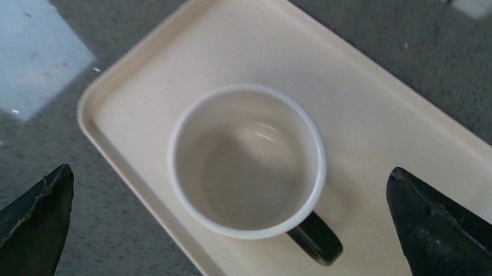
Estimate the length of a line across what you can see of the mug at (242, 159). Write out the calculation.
Physical size ≈ 10.6 cm
Endpoints: (170, 138), (323, 184)
Apparent size = √((323 − 170)² + (184 − 138)²) = 160 px
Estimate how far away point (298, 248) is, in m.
0.308
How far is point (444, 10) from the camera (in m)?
0.397
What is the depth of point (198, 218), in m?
0.244
